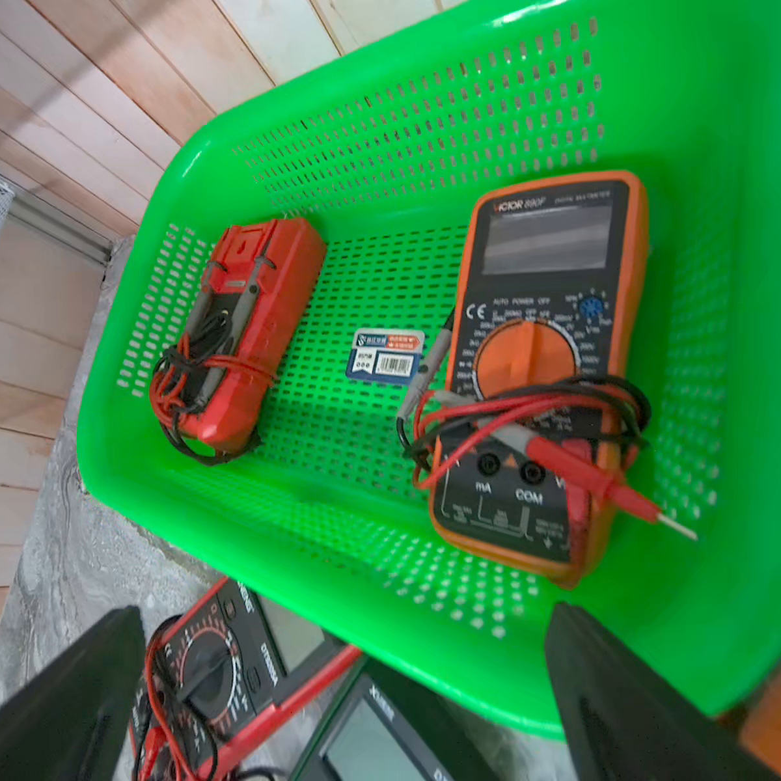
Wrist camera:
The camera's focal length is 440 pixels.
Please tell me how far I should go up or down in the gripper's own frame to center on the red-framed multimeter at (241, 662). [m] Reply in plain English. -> For the arm to point straight at the red-framed multimeter at (241, 662), its up/down shift in the gripper's own frame is 0.166 metres down.
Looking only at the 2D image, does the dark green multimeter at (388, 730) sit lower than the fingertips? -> Yep.
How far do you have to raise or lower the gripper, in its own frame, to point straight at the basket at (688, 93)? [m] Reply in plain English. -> The gripper's vertical error to the basket at (688, 93), expressed in its own frame, is 0.107 metres up.
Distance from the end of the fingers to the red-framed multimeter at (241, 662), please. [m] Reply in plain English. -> The straight-line distance between the gripper tips and the red-framed multimeter at (241, 662) is 0.205 metres.
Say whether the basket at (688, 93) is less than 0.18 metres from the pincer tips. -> nope
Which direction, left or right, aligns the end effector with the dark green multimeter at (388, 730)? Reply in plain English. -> To grasp the dark green multimeter at (388, 730), the jaws have to slide right.
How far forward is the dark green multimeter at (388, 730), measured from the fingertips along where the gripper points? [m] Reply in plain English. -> The approach depth from the fingertips to the dark green multimeter at (388, 730) is about 0.056 metres.
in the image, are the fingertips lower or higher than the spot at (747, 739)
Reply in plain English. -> In the image, the fingertips appear higher than the spot at (747, 739).
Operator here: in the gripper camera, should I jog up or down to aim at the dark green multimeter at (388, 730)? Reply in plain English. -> In the camera picture, the vertical way to aim at the dark green multimeter at (388, 730) is down.
